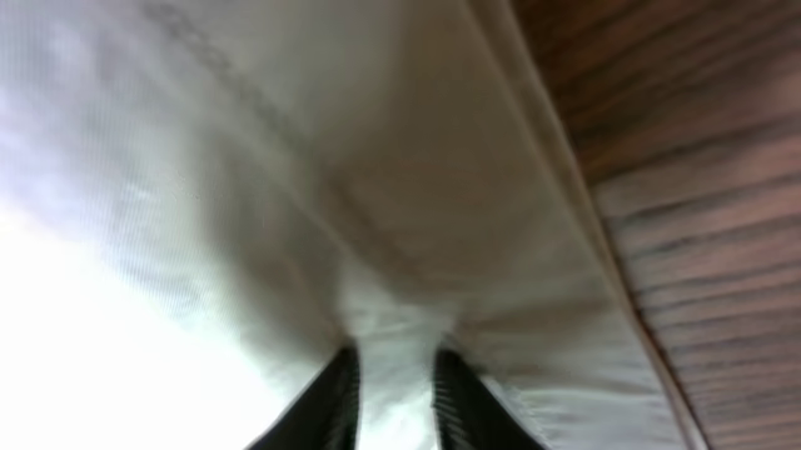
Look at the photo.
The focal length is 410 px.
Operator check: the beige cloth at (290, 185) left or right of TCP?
left

